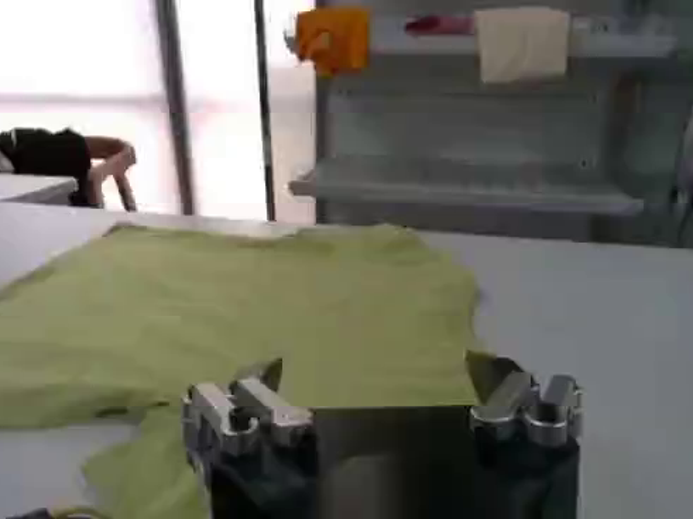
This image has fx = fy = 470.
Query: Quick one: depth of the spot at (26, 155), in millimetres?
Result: The depth is 1833 millimeters.
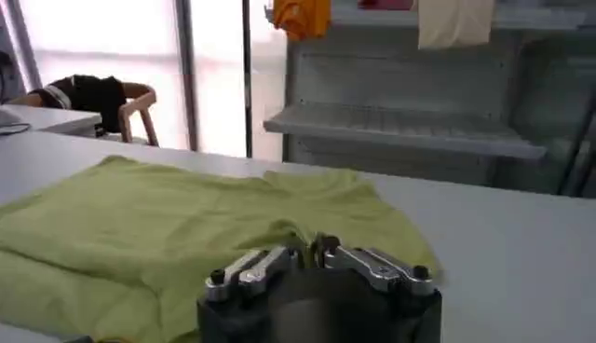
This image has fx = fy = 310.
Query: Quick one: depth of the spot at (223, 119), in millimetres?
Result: The depth is 1838 millimeters.
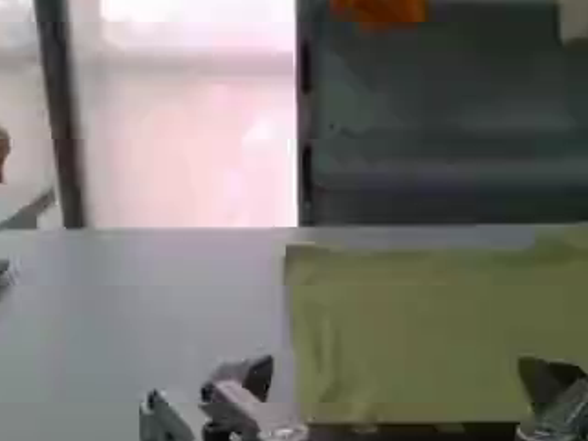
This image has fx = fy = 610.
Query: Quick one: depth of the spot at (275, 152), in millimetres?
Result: The depth is 1809 millimeters.
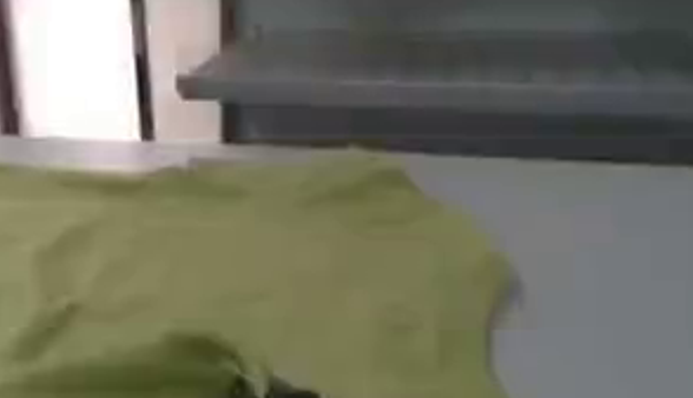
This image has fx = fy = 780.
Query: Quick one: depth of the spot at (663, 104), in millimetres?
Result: The depth is 1166 millimeters.
